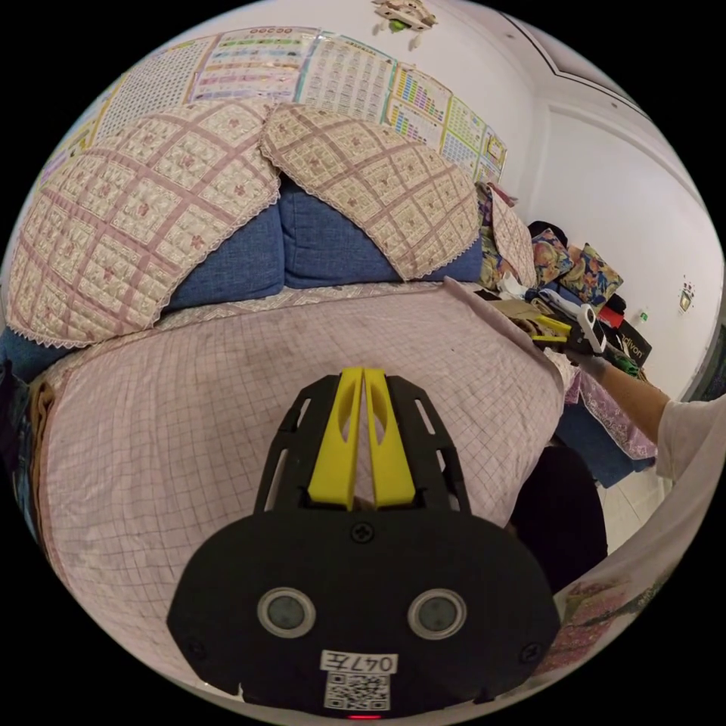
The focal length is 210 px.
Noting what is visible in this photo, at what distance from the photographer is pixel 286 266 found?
97.4 cm

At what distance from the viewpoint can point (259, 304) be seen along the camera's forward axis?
2.878 feet

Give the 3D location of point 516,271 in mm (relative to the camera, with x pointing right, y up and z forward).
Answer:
(1810, 1202, 2059)

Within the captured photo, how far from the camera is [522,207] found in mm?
2650

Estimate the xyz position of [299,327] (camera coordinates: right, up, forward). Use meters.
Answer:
(-0.249, 0.159, 0.758)

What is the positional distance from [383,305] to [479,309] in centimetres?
68.1

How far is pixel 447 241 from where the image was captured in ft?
4.37

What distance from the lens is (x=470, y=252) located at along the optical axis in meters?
1.57

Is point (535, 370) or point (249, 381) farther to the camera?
point (535, 370)

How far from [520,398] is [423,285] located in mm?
1038

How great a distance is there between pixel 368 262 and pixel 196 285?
86.1 centimetres

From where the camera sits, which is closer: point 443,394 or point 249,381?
point 249,381

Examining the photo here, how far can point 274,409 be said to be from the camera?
47.1 centimetres

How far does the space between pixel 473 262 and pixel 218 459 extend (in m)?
2.17

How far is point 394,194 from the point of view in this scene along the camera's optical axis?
0.99 metres

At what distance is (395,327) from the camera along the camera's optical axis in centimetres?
89.0

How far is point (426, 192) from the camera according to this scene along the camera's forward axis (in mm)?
1108

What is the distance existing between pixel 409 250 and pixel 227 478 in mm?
1361

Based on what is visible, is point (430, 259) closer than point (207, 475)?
No

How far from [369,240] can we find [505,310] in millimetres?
1123

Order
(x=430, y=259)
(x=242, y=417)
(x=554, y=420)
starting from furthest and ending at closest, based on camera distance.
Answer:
(x=430, y=259), (x=554, y=420), (x=242, y=417)

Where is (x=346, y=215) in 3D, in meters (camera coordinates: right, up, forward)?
(-0.103, 0.778, 0.908)

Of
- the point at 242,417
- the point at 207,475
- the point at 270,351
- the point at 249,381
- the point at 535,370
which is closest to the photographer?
the point at 207,475
